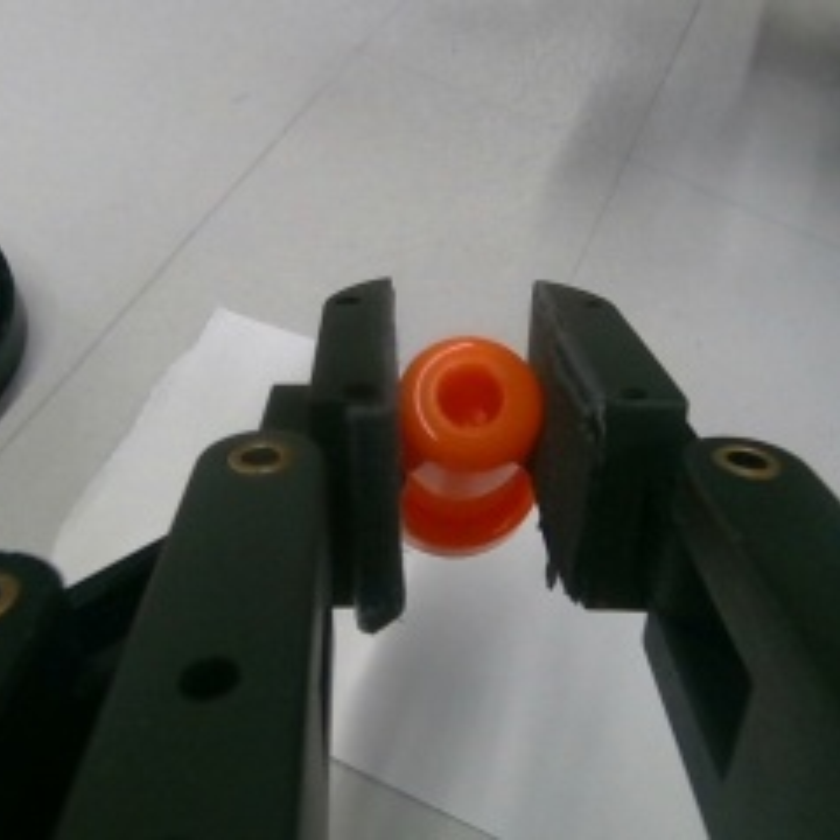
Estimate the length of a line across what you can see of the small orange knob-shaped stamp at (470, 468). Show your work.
Physical size ≈ 2.9 cm
Edges: (470, 337), (470, 551)
Apparent size = 551 - 337 = 214 px
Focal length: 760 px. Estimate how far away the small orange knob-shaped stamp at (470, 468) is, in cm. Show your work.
Depth = focal length · physical size / apparent size = 760 · 2.9 / 214 = 10.3 cm
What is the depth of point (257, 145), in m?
0.212
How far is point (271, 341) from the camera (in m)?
0.178
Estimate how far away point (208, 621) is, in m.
0.054
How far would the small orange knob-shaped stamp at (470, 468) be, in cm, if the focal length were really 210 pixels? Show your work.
Depth = focal length · physical size / apparent size = 210 · 2.9 / 214 = 2.8 cm
